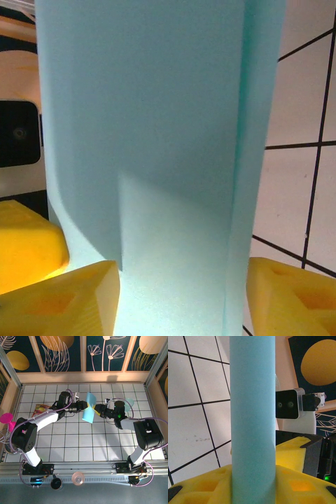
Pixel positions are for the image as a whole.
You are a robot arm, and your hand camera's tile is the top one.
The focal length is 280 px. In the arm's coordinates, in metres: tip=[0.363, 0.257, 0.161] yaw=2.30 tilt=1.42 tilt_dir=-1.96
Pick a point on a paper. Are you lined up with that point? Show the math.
Paper: at (154, 140)
Where the gripper would land if lowered straight down: (180, 272)
Gap right in the image ≈ 0.028 m (measured in the arm's xy plane; from this camera angle, the point appears left of the landing spot)
Gap up in the image ≈ 0.031 m
Image right, in the arm's axes = (cos(yaw), sin(yaw)) = (cos(2.30), sin(2.30)) = (-0.666, 0.746)
Image up, in the arm's axes = (-sin(yaw), cos(yaw)) = (-0.746, -0.666)
Move = gap right × image right + gap up × image up = 0.028 × (-0.666, 0.746) + 0.031 × (-0.746, -0.666) = (-0.042, 0.000) m
Target = tip + move = (0.363, 0.257) + (-0.042, 0.000) = (0.321, 0.257) m
Distance to move = √((-0.042)² + 0.000²) = 0.042 m
Lined up (within 0.02 m)? 0.042 ≥ 0.02, so no
